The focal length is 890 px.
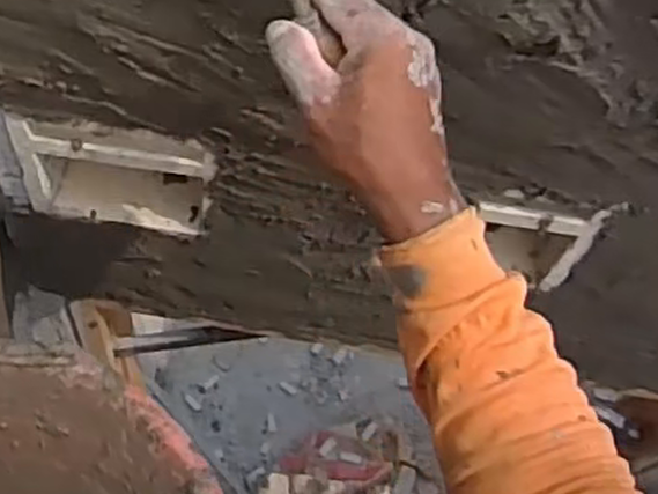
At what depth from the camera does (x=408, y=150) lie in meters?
0.50

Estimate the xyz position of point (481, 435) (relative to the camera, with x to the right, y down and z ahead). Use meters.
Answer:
(0.080, 0.102, 0.493)

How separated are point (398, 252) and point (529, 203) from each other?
34.0 centimetres

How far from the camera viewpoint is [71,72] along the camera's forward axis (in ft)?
2.25

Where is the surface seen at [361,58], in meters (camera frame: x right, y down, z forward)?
(0.016, -0.101, 0.500)

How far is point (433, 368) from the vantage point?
509mm

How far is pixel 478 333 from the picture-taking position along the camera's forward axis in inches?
19.45

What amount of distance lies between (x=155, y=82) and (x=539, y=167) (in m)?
0.32

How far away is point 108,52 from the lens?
2.159 ft

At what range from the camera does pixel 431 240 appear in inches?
19.49

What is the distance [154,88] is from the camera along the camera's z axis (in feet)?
2.29

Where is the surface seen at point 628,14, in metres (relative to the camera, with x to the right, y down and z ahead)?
(0.182, -0.143, 0.601)

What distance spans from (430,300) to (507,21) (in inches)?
8.26

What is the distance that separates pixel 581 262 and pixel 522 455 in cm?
43.6

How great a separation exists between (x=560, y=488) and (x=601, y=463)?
2.6 centimetres

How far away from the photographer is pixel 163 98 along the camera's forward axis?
711 millimetres

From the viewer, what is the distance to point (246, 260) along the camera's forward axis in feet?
3.12
